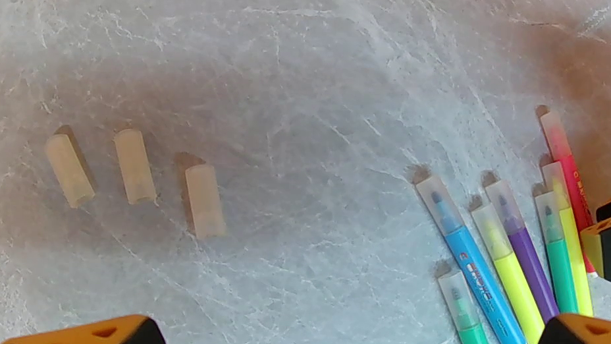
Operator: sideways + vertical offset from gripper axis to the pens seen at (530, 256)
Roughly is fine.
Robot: right by 14cm; down by 11cm
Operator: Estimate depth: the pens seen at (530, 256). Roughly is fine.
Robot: 26cm
